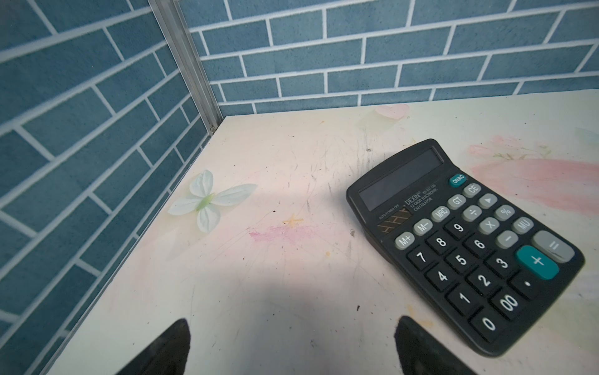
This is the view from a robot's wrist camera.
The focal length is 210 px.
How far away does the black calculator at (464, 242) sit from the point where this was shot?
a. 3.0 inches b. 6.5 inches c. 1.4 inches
b.

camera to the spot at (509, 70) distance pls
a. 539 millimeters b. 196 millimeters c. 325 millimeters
c.

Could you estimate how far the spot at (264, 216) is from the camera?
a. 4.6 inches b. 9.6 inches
b.

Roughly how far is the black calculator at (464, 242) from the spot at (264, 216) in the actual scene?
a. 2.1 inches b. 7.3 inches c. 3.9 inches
b.

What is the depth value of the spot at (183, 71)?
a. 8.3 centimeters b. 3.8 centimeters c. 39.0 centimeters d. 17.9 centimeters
c.

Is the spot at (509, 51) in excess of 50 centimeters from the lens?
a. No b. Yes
a.

